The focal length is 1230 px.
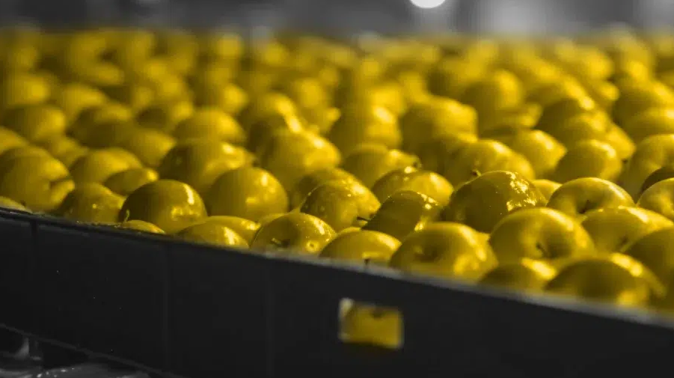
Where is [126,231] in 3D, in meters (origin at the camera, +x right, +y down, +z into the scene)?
(-0.21, 0.04, 1.25)

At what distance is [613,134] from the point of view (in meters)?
1.84

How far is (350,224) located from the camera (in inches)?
59.8

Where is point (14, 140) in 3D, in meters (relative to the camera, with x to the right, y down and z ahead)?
(-0.56, -0.08, 2.15)

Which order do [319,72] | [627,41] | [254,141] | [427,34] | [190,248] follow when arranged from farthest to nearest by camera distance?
[427,34] → [627,41] → [319,72] → [254,141] → [190,248]

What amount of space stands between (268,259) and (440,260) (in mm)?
190

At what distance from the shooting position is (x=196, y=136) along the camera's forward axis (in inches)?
84.3

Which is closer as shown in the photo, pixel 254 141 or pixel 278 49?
pixel 254 141

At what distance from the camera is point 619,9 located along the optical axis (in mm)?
4493

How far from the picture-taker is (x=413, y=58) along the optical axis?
10.7 ft

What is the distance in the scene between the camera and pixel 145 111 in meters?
2.31

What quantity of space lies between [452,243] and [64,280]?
1.47 feet

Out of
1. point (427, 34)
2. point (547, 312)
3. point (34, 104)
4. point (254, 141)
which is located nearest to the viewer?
point (547, 312)

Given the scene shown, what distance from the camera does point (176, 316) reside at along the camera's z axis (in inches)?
47.7

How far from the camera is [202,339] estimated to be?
1181mm

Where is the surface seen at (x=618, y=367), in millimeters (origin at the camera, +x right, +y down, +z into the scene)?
(194, 124, 843)

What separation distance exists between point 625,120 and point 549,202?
0.61 meters

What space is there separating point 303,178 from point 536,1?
126 inches

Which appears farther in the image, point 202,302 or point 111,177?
point 111,177

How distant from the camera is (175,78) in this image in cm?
283

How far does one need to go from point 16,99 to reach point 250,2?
8.84 ft

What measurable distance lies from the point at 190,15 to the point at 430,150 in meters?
3.62
